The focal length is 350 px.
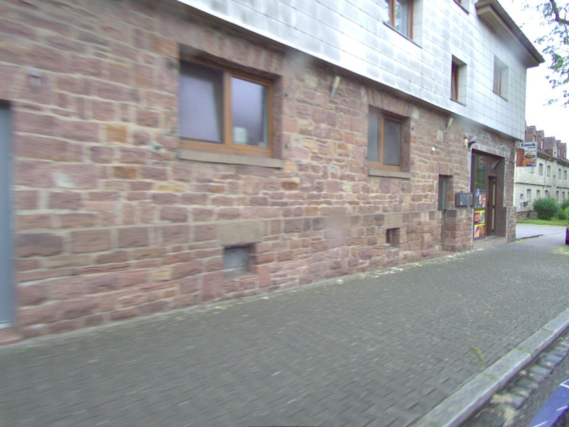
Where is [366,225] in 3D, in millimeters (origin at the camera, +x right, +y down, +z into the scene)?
(1565, 225, 6718)

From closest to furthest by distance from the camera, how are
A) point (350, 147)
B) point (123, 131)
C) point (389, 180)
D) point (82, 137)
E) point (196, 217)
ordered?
point (82, 137), point (123, 131), point (196, 217), point (350, 147), point (389, 180)

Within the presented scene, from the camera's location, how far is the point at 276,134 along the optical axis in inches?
215

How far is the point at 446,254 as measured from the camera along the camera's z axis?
9007mm

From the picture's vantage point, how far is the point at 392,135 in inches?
309

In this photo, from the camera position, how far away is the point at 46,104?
332 centimetres

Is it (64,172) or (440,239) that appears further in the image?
(440,239)

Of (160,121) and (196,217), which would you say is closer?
(160,121)

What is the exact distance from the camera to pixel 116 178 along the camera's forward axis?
3.78m

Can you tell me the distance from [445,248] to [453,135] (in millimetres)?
2987

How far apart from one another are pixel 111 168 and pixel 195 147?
116 cm

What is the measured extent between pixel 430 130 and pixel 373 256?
375cm

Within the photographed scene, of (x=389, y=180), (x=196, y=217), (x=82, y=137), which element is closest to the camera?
(x=82, y=137)

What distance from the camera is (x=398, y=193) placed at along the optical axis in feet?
25.1

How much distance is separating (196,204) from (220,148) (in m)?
0.90

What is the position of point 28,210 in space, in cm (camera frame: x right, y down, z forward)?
(-235, -2, 327)

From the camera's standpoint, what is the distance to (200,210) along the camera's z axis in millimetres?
4475

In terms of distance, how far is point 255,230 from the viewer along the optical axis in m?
4.93

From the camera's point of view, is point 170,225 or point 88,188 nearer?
point 88,188

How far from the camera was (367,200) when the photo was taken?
6.88 meters

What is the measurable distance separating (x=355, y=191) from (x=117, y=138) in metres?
4.22

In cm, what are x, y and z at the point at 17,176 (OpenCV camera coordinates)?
(-241, -32, 321)

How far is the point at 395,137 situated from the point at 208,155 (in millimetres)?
5098
